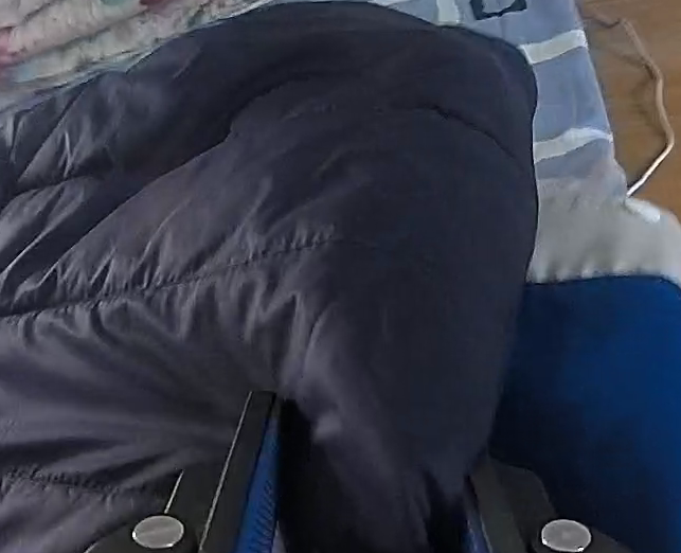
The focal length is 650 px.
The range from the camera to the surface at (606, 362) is 0.15 m.
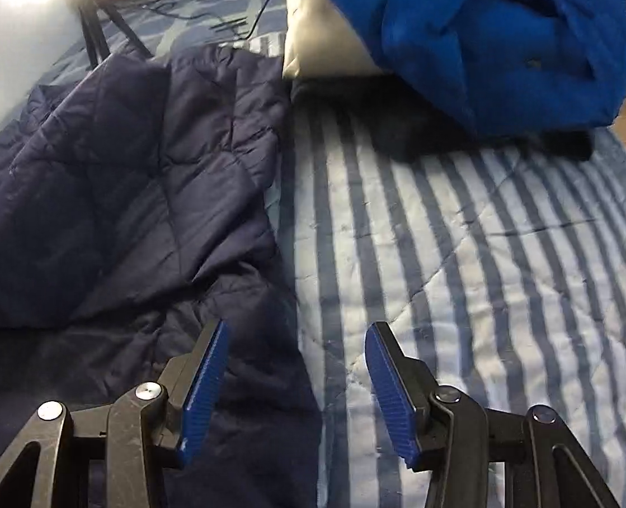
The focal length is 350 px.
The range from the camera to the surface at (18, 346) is 0.15 m.
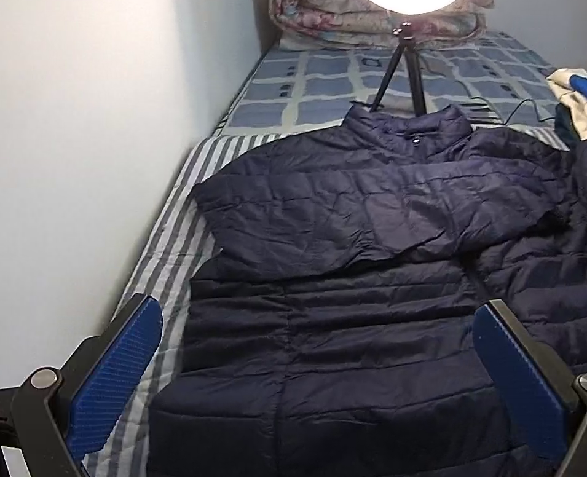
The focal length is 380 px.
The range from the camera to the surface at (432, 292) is 0.38 m.
